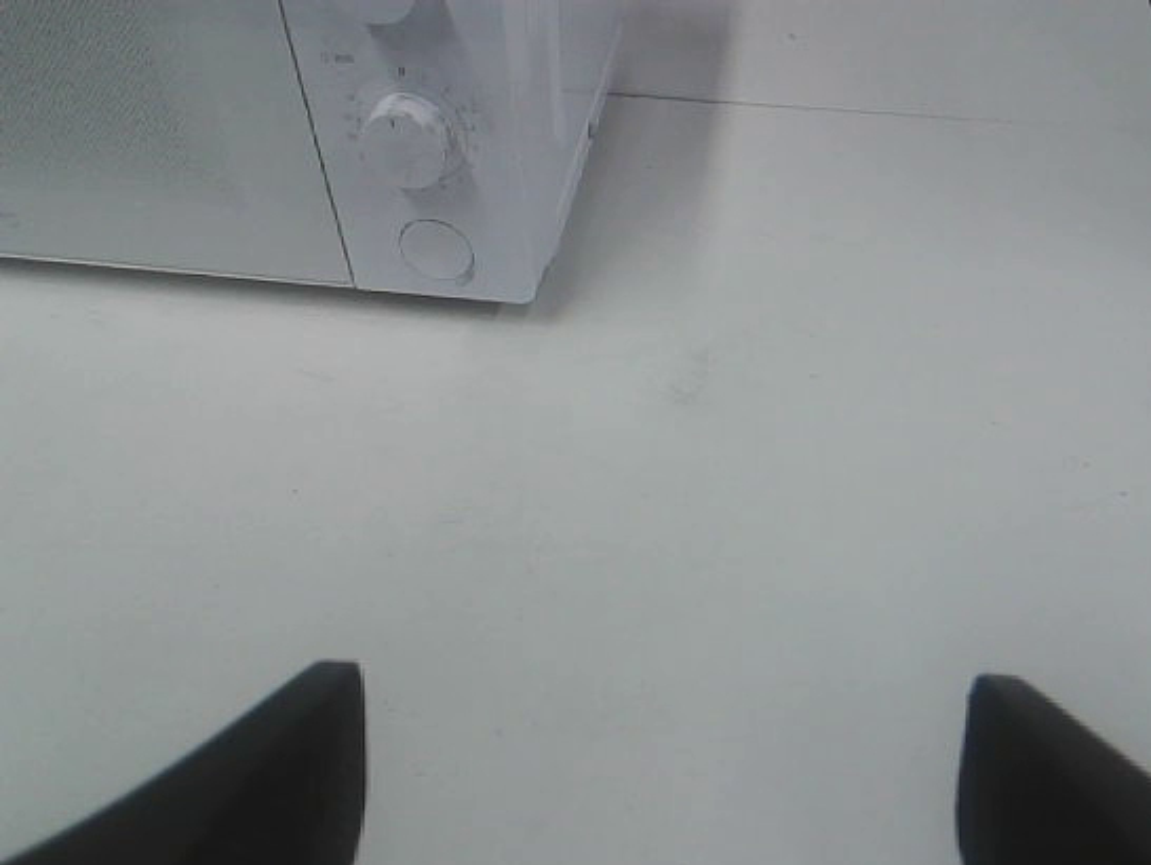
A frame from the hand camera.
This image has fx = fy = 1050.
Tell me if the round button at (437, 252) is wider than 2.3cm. Yes
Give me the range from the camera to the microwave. Around 45.5cm.
